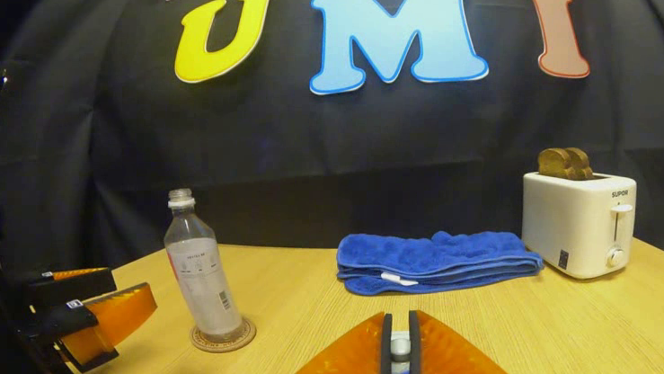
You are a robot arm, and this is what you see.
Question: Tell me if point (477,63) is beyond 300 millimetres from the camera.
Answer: Yes

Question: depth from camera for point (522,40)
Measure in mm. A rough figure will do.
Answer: About 460 millimetres

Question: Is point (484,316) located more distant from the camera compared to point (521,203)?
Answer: No

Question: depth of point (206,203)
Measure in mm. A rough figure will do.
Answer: About 684 millimetres

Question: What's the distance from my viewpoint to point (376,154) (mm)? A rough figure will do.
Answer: About 568 millimetres

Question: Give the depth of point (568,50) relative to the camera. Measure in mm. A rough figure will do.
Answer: About 435 millimetres

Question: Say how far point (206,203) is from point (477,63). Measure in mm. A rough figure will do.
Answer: About 718 millimetres

